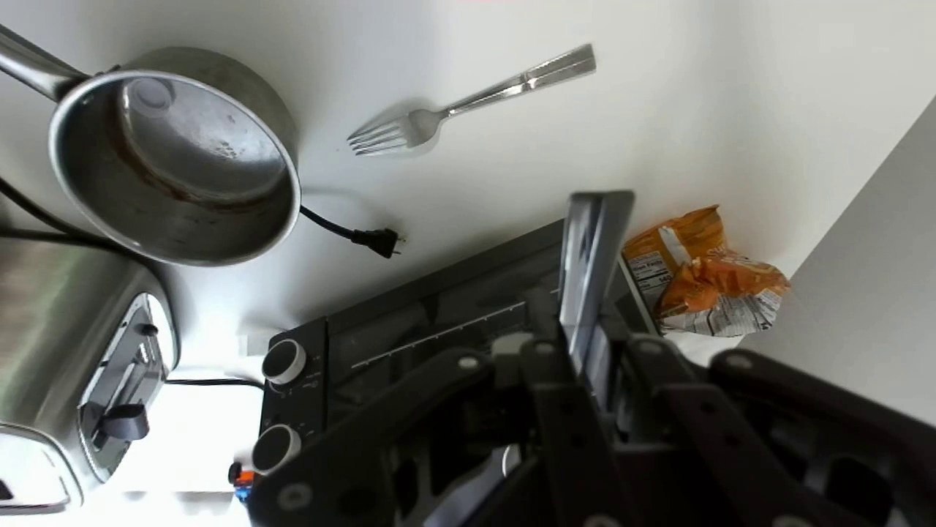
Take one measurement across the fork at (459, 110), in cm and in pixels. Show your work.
Physical size ≈ 20.6 cm
Endpoints: (353, 150), (595, 61)
Size in pixels = √((595 - 353)² + (150 - 61)²) = 258 px
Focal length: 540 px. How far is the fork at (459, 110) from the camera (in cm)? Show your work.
Depth = focal length · physical size / size in pixels = 540 · 20.6 / 258 = 43.1 cm
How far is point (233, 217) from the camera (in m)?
0.447
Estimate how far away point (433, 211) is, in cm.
49.6
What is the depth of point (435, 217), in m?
0.501
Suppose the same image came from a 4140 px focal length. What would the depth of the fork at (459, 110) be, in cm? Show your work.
Depth = focal length · physical size / size in pixels = 4140 · 20.6 / 258 = 330.6 cm
